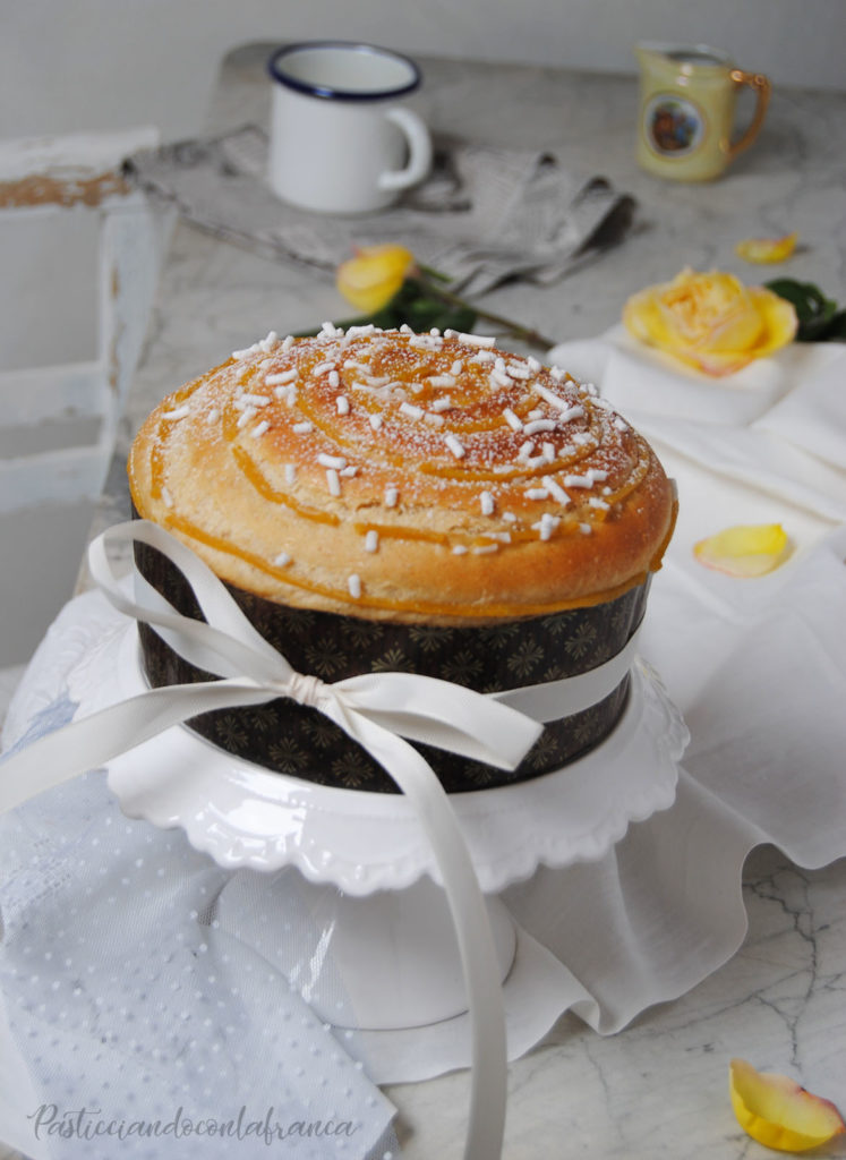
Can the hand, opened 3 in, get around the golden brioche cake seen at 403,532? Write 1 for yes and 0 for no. 0
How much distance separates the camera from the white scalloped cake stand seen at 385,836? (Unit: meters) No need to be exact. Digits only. 0.70
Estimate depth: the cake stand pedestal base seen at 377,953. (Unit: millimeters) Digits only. 776
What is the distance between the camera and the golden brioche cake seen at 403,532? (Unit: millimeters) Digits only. 687
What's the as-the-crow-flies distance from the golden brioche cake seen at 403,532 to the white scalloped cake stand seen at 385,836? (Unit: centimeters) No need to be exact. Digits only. 12
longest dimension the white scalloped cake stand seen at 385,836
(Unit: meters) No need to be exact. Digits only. 0.22
